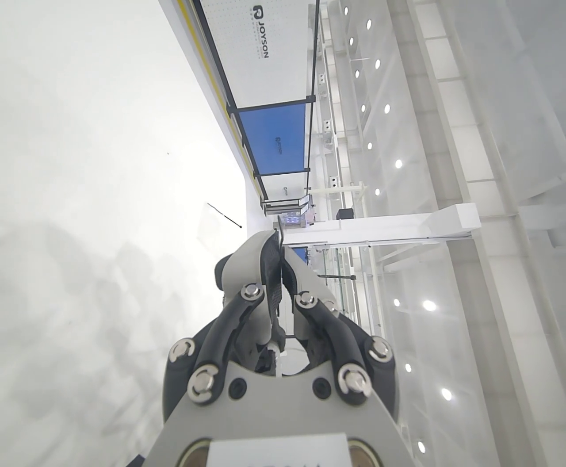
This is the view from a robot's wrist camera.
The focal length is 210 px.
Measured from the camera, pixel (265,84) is 201.7 centimeters away.
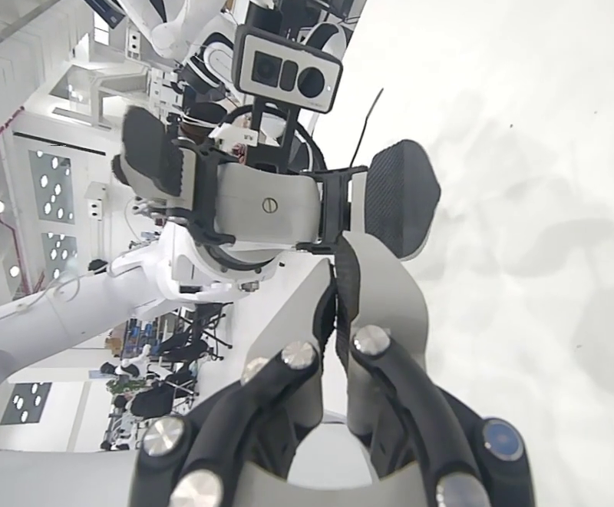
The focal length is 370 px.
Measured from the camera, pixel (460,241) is 24.4 centimeters away.
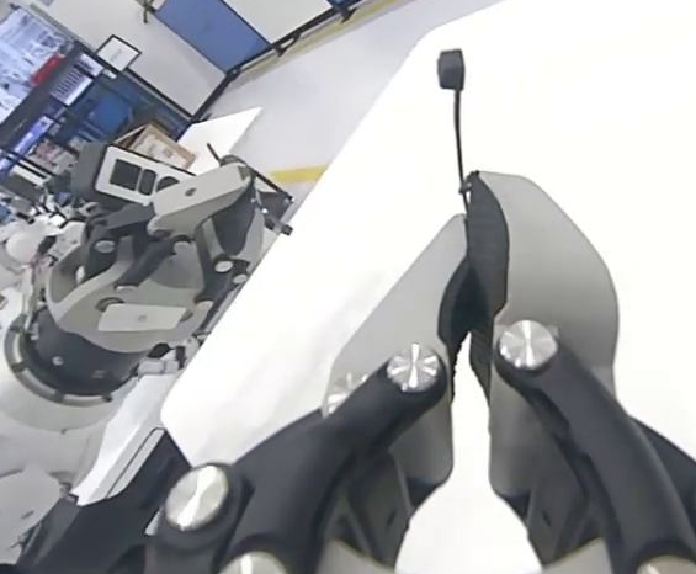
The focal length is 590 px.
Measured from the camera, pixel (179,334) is 34.9 centimeters away.
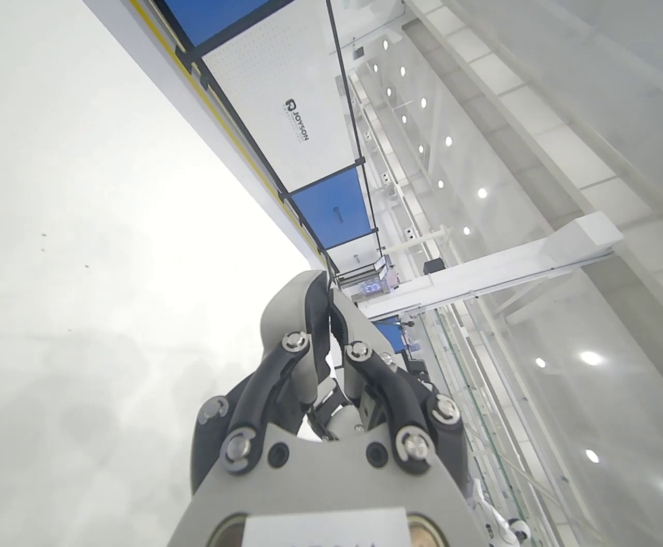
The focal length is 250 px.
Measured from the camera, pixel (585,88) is 247.3 centimeters away.
